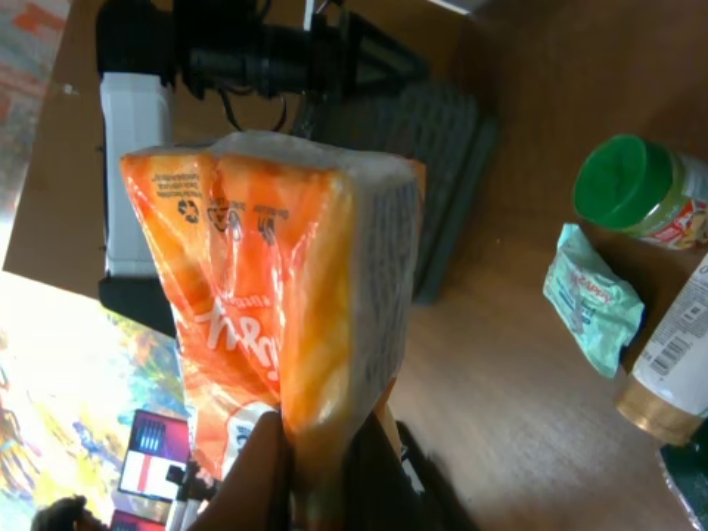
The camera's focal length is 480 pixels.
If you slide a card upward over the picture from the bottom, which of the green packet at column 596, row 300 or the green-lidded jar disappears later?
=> the green-lidded jar
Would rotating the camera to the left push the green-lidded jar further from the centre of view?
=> yes
